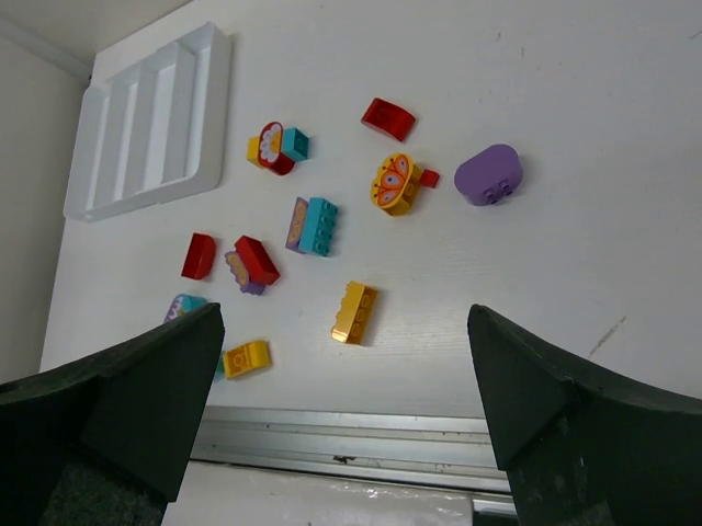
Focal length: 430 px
Input: Quick check: is the hand left or right of the purple brick at (x=488, y=178) in the frame?
Output: Left
Input: If the purple brick at (x=488, y=178) stays put, which way does the small teal brick at (x=320, y=221) go to reach it, right or left?
Output: Right
Input: The lego at (x=359, y=298) is fixed in place; which horizontal direction should the purple brick at (x=488, y=178) be shifted to reach it?
Output: Left
Input: The purple brick at (x=488, y=178) doesn't move. Which direction in the frame, up or down, does the lego at (x=359, y=298) have to travel to reach it?
Output: Up
